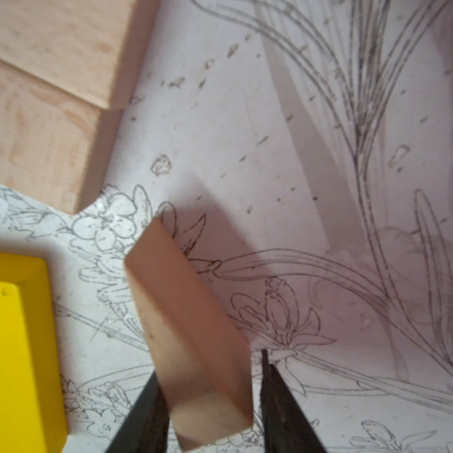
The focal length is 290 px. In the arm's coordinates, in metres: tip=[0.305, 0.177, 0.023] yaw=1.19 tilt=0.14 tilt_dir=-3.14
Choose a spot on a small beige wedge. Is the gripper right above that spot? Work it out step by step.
Small beige wedge: at (193, 345)
Going straight down, the gripper lands at: (216, 383)
Error right in the image ≈ -0.006 m
Error up in the image ≈ 0.025 m
Image right, in the arm's axes = (cos(yaw), sin(yaw)) = (cos(1.19), sin(1.19)) = (0.372, 0.928)
Image up, in the arm's axes = (-sin(yaw), cos(yaw)) = (-0.928, 0.372)
Move = error right × image right + error up × image up = -0.006 × (0.372, 0.928) + 0.025 × (-0.928, 0.372) = (-0.025, 0.004) m
Target = tip + move = (0.305, 0.177) + (-0.025, 0.004) = (0.280, 0.181) m
Length of the move = √((-0.025)² + 0.004²) = 0.025 m
Lined up (within 0.02 m)? 0.025 ≥ 0.02, so no
